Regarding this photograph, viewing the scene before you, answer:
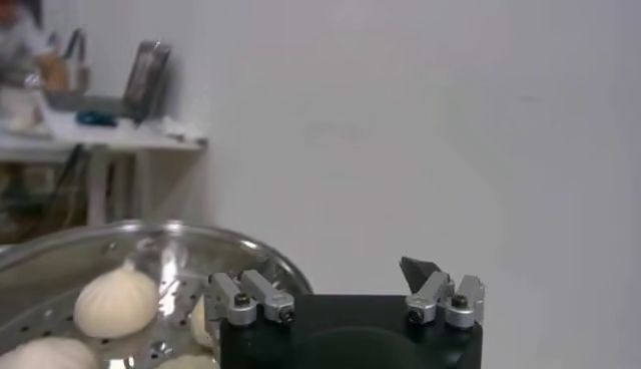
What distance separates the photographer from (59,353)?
9.88 inches

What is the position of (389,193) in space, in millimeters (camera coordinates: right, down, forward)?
(99, 11, 500)

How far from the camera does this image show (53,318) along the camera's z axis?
33.6cm

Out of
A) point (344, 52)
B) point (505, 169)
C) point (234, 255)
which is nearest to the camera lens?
point (505, 169)

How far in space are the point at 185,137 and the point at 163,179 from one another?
0.381m

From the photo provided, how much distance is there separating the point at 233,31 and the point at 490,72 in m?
0.680

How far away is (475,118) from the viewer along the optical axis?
40.6 centimetres

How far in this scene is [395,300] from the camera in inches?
6.43

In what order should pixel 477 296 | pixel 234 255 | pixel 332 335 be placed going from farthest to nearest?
pixel 234 255
pixel 477 296
pixel 332 335

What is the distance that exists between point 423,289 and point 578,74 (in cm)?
31.3

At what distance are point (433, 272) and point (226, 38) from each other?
876mm

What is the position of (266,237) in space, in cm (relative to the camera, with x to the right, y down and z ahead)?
(-13.0, 11.6, 74.6)

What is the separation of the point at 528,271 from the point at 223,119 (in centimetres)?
77.2

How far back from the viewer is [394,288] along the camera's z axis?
0.495m

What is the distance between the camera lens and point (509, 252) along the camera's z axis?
14.84 inches

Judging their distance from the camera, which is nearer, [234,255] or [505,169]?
[505,169]

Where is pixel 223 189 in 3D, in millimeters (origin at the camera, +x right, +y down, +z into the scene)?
(-272, 8, 890)

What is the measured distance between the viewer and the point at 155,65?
1.013 meters

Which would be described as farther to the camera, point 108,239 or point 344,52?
point 344,52

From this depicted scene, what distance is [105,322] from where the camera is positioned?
318mm

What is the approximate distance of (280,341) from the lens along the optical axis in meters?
0.130

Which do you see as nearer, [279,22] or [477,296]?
[477,296]

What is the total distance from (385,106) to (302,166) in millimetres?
216
